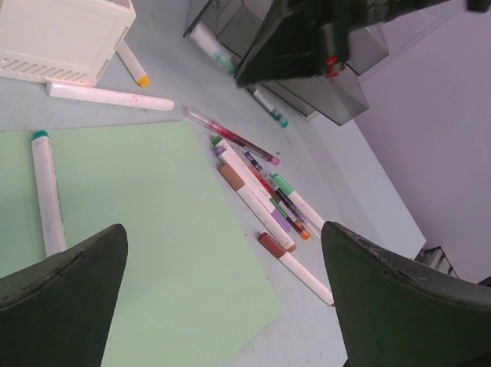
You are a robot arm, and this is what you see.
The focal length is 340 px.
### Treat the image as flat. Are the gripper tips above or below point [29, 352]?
above

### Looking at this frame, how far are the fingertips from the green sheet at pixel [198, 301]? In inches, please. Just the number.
5.6

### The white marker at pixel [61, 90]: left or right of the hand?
left

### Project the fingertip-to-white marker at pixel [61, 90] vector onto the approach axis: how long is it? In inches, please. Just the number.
6.0

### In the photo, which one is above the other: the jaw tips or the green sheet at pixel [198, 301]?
the jaw tips

